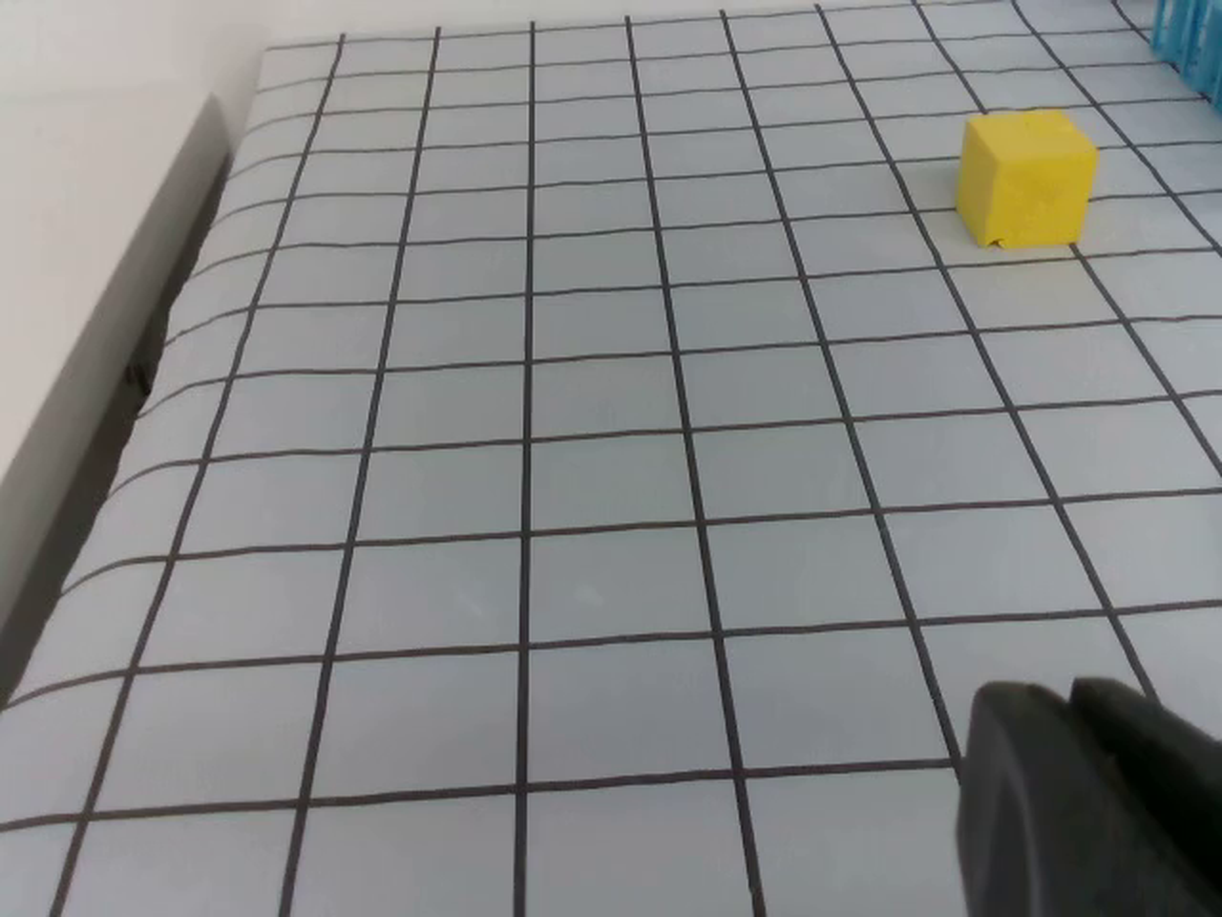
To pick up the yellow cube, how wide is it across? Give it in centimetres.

5.0 centimeters

